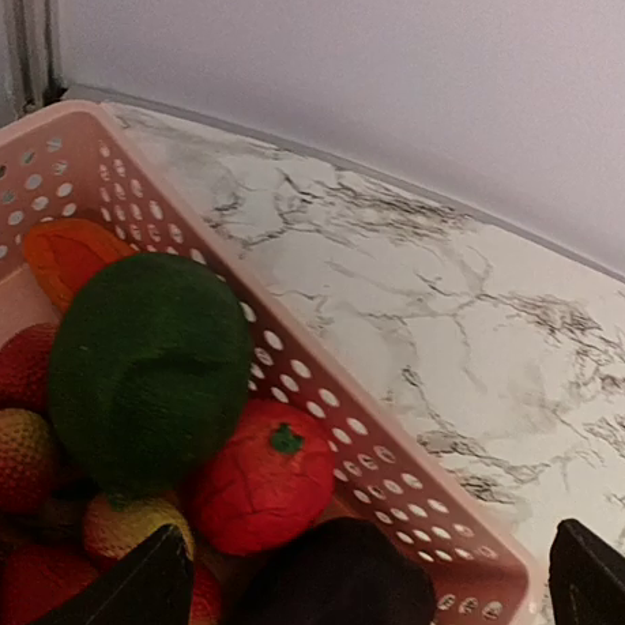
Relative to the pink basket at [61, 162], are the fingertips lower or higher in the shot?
The fingertips are lower in the shot.

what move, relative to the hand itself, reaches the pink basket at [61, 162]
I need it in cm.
14.7 cm to the left, 7.8 cm up and 13.0 cm forward, relative to the hand.

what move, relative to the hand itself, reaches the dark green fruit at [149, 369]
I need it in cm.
6.0 cm to the left, 2.6 cm up and 3.5 cm forward, relative to the hand.

